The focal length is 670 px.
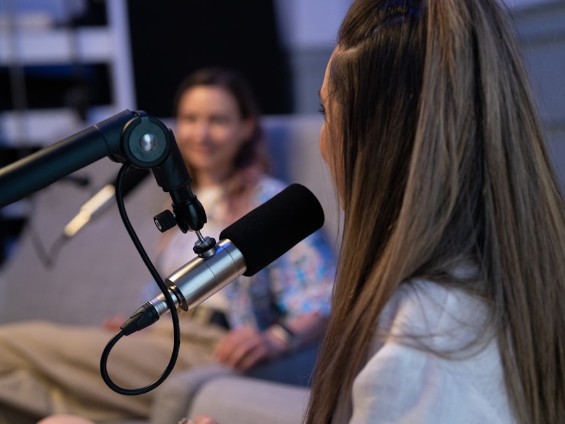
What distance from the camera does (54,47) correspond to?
3452 mm

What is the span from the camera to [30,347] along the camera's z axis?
1436 millimetres

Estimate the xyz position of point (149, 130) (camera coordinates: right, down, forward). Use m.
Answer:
(-0.10, -0.06, 0.53)

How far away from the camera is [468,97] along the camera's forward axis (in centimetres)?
61

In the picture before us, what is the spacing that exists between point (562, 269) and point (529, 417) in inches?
5.6

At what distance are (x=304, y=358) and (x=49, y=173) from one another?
1064 millimetres

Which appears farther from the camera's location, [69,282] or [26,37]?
[26,37]

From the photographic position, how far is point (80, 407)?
138 cm

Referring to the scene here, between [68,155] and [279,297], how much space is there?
1199mm

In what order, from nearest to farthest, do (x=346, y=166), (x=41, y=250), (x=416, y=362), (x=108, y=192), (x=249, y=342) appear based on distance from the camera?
(x=416, y=362) < (x=346, y=166) < (x=108, y=192) < (x=249, y=342) < (x=41, y=250)

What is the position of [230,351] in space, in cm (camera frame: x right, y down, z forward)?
(-11, 28, 137)

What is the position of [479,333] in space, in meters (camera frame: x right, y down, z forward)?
(0.17, 0.11, 0.59)

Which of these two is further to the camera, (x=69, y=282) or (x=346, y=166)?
(x=69, y=282)

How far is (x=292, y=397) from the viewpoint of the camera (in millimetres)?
1066

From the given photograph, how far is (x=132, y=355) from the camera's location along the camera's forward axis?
4.58ft

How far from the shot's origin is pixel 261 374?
1.38 metres

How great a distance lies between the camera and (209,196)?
188 centimetres

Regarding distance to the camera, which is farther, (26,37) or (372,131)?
(26,37)

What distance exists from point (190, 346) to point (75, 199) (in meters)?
0.83

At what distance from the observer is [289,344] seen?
1.46 meters

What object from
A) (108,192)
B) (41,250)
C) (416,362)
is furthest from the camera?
(41,250)

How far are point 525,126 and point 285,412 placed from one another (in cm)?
58

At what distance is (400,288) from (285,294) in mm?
1060
